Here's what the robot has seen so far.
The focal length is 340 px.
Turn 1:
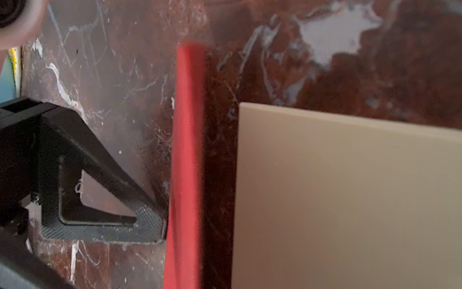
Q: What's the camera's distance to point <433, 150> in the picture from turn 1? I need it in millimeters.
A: 81 mm
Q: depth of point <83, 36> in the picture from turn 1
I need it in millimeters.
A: 231 mm
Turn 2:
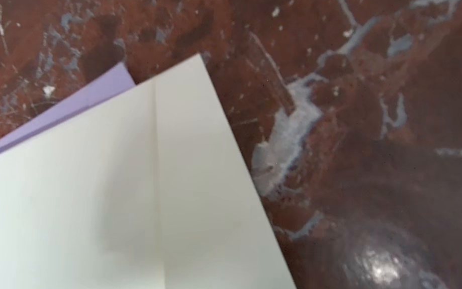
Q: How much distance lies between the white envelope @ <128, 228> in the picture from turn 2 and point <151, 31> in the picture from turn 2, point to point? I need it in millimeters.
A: 65 mm
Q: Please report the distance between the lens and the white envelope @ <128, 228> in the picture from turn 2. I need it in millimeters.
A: 118 mm
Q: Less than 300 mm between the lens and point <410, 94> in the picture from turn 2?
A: Yes
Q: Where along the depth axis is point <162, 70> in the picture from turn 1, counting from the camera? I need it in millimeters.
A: 157 mm
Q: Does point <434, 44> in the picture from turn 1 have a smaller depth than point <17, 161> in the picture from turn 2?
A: Yes
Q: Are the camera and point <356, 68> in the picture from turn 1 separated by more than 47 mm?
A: Yes
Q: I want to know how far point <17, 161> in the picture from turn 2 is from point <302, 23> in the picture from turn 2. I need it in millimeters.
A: 111 mm
